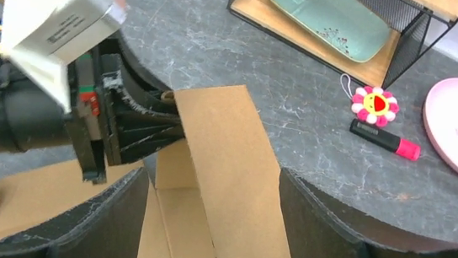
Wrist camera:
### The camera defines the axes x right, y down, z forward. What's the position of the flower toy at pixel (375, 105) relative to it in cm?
(24.6, -3.7, 51.1)

